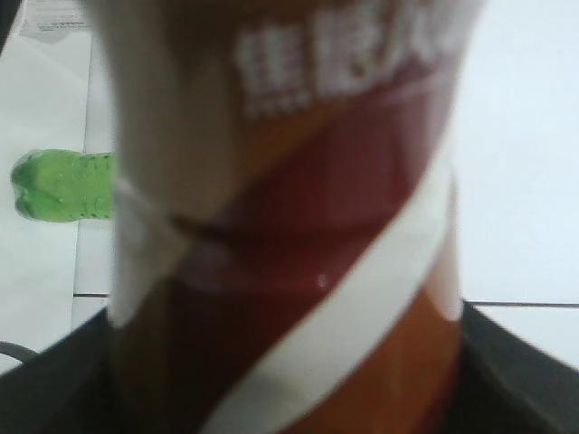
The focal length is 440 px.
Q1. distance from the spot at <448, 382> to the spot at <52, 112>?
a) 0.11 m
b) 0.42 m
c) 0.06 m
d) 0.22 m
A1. b

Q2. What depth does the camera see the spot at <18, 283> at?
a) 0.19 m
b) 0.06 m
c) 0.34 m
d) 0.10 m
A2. c

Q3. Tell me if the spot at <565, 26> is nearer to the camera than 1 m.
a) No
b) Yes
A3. b

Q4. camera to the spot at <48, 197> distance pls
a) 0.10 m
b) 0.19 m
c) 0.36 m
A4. c

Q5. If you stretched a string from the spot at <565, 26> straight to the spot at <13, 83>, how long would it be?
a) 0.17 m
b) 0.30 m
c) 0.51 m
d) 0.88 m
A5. c

